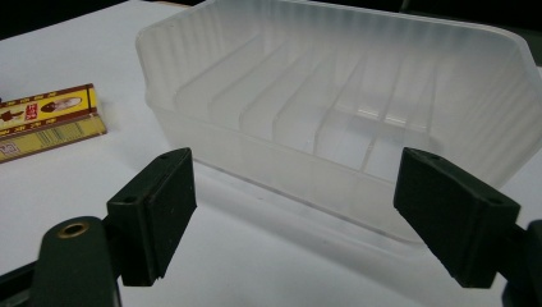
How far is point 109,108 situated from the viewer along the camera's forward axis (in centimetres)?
28.2

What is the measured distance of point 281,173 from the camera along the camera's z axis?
178 mm

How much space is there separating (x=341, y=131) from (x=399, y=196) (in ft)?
0.45

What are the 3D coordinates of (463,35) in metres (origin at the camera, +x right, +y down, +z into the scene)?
(0.140, -0.086, 0.200)

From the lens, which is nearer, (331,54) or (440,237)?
(440,237)

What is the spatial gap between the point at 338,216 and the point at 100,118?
216 mm

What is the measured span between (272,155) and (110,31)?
0.42 m

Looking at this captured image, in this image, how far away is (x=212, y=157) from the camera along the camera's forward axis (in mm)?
207

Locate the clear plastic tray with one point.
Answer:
(332, 101)

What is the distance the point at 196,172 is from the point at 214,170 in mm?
14

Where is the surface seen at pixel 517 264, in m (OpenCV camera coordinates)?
(0.056, 0.025, 0.063)

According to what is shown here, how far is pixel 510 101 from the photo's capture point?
0.503ft

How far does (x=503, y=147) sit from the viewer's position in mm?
139

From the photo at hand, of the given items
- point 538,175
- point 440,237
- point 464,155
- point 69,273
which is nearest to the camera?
point 69,273

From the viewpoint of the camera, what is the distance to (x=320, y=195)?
0.569 feet

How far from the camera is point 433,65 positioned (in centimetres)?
22.0

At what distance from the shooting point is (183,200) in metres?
0.09
